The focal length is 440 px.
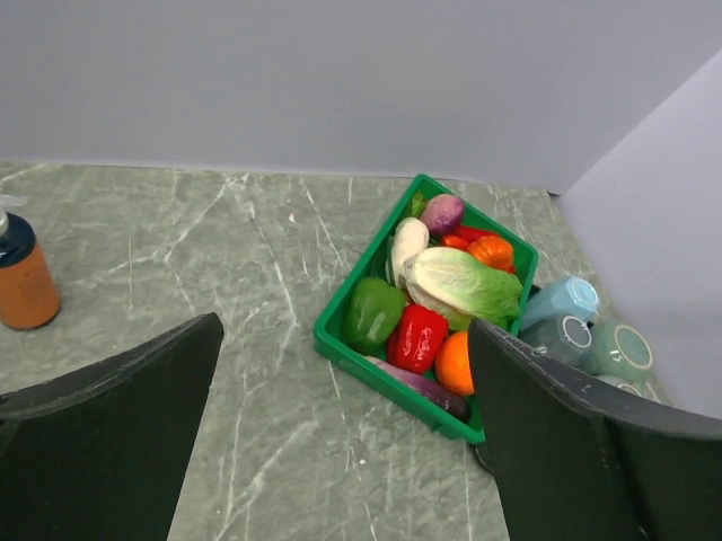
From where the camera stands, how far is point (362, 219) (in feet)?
2.37

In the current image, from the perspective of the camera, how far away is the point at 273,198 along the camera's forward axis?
678 millimetres

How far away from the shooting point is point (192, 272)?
56.5 centimetres

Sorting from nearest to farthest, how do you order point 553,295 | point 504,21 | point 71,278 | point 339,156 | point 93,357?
point 93,357 → point 71,278 → point 504,21 → point 553,295 → point 339,156

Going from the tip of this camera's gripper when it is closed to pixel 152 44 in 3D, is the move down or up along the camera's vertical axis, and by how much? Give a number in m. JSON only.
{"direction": "up", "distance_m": 0.273}

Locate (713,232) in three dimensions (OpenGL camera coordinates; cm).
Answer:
(59.6, 6.9, -73.5)

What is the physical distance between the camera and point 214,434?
473 mm

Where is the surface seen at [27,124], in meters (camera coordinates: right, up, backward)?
(-0.398, 0.179, -0.524)

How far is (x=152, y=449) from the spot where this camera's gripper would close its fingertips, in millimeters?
67

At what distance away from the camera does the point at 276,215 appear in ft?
2.17

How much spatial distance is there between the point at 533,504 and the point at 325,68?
0.58 m

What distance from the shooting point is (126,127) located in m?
0.57

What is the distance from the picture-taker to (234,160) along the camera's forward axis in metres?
0.67

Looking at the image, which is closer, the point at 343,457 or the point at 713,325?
the point at 343,457

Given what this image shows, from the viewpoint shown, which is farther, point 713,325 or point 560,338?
point 713,325

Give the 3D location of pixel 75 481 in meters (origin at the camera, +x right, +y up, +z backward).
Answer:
(-0.049, -0.036, -0.076)

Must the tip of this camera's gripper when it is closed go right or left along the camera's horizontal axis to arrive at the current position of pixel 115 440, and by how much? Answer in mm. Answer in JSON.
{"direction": "left", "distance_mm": 43}

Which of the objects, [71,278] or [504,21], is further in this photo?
[504,21]

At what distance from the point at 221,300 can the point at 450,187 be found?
19.66 inches

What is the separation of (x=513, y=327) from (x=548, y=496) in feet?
1.88

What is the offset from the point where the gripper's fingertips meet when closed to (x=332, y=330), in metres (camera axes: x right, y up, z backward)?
(-0.029, -0.055, -0.413)

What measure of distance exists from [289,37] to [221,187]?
23.5 centimetres

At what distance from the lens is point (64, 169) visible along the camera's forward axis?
1.893 feet

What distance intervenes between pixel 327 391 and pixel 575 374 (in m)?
0.47

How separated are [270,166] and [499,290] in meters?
0.40

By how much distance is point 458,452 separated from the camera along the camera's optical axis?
56.4cm

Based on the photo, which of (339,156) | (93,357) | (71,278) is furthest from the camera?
(339,156)
